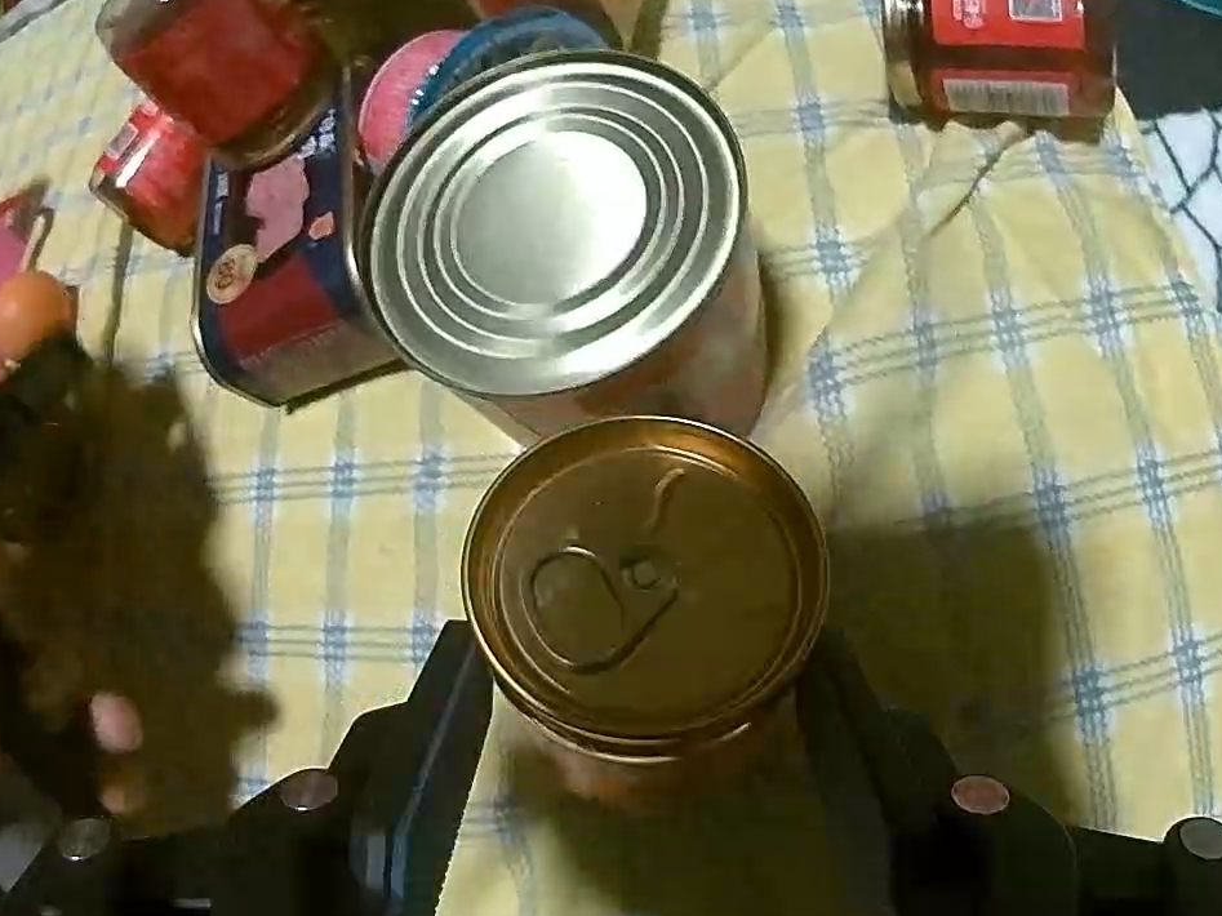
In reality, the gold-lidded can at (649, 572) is 4.8 cm wide.
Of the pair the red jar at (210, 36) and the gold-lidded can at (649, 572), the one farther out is the red jar.
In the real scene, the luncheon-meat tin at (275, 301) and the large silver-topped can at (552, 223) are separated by 9.2 cm, point to point.
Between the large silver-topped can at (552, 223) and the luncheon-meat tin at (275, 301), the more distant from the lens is the luncheon-meat tin.
